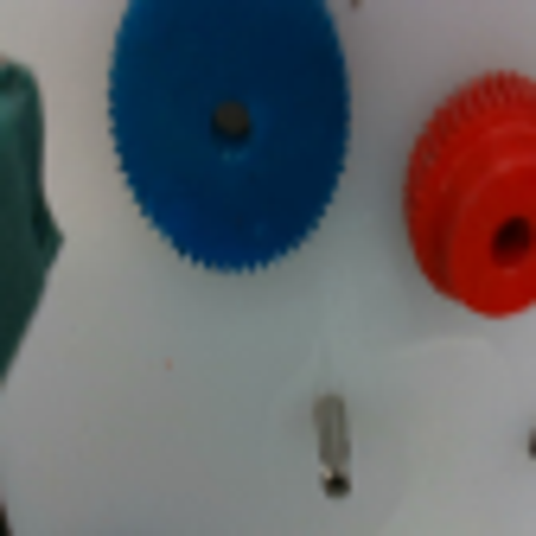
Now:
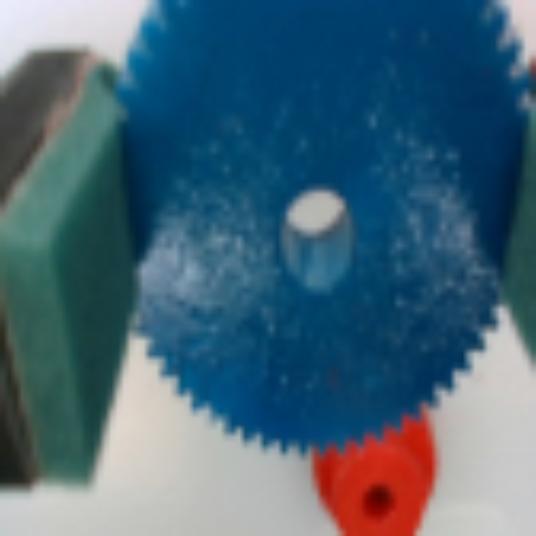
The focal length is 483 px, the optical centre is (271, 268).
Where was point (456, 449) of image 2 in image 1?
out of view
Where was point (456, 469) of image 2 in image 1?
out of view
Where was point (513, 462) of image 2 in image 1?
out of view
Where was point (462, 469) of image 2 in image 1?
out of view
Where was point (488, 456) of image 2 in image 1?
out of view
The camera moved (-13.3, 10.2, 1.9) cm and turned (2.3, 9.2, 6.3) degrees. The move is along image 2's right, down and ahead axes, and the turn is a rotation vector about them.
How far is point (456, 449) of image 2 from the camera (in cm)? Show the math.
Same point in image 1: out of view, so can't triangulate
Depth by eye ≈ 36.3 cm
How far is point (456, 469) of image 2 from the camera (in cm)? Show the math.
Same point in image 1: out of view, so can't triangulate
Depth by eye ≈ 36.4 cm
